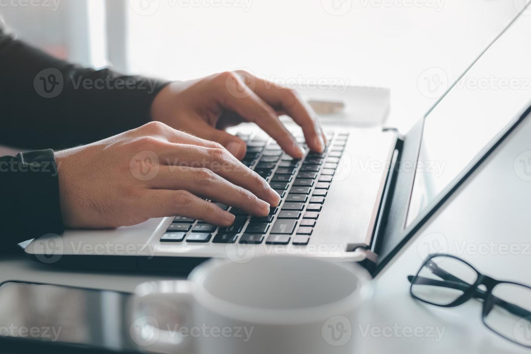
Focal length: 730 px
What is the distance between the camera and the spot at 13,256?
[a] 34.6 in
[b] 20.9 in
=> [b] 20.9 in
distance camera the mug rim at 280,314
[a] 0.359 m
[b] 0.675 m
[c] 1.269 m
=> [a] 0.359 m
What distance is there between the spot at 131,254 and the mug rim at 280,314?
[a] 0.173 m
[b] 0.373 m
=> [a] 0.173 m
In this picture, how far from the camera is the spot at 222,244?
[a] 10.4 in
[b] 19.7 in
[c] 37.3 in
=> [b] 19.7 in
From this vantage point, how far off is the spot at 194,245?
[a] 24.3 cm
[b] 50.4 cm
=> [b] 50.4 cm
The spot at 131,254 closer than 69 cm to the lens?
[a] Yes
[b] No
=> [a] Yes
